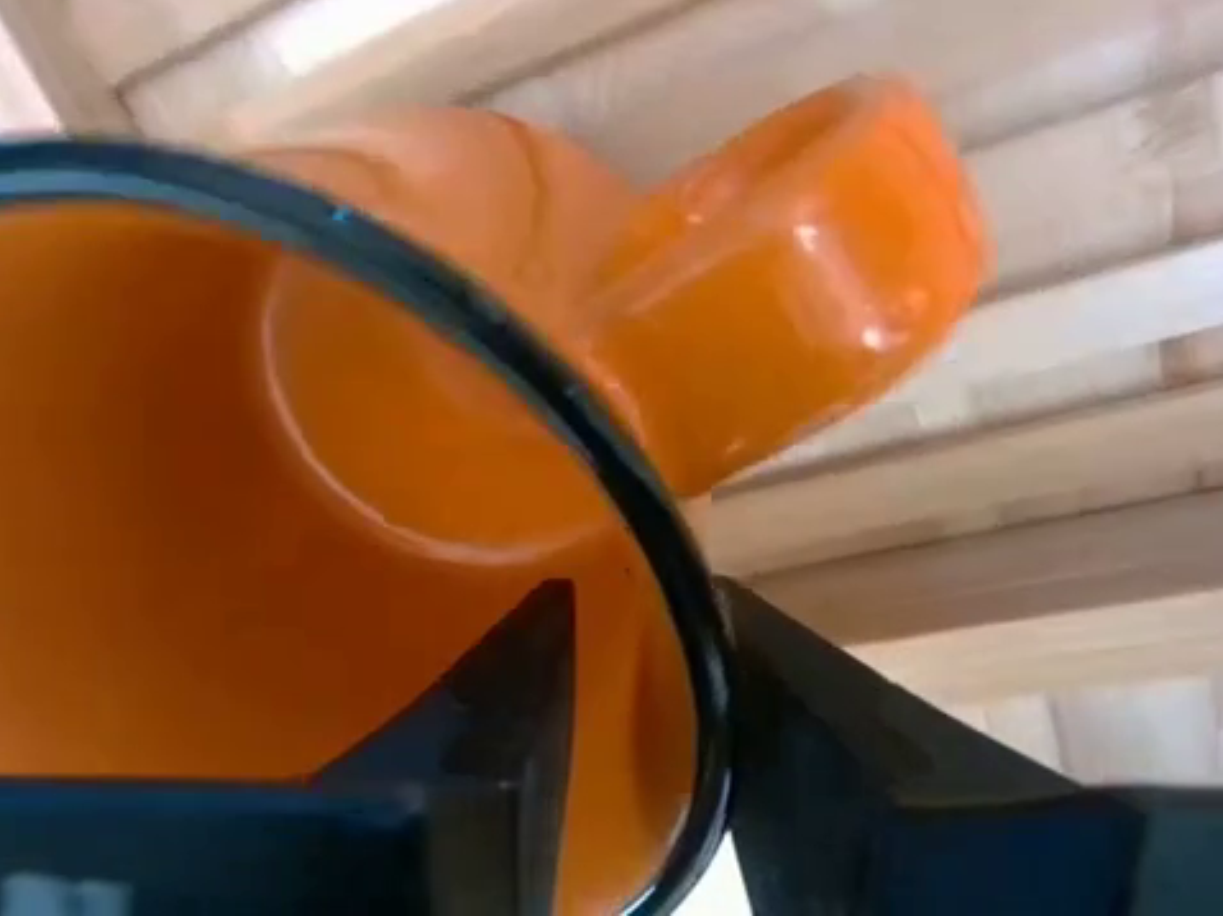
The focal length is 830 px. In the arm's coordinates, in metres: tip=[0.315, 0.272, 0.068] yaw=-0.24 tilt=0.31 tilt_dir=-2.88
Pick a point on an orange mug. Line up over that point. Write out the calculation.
Orange mug: at (241, 482)
Where the gripper would land: (631, 608)
Error right in the image ≈ -0.061 m
Error up in the image ≈ 0.007 m
Image right, in the arm's axes = (cos(yaw), sin(yaw)) = (cos(-0.24), sin(-0.24)) = (0.971, -0.238)
Image up, in the arm's axes = (-sin(yaw), cos(yaw)) = (0.238, 0.971)
Move = error right × image right + error up × image up = -0.061 × (0.971, -0.238) + 0.007 × (0.238, 0.971) = (-0.058, 0.021) m
New position = tip + move = (0.315, 0.272) + (-0.058, 0.021) = (0.257, 0.293) m
Distance to move = √((-0.058)² + 0.021²) = 0.062 m
Lined up to begin with (within 0.02 m)? 0.062 ≥ 0.02, so no
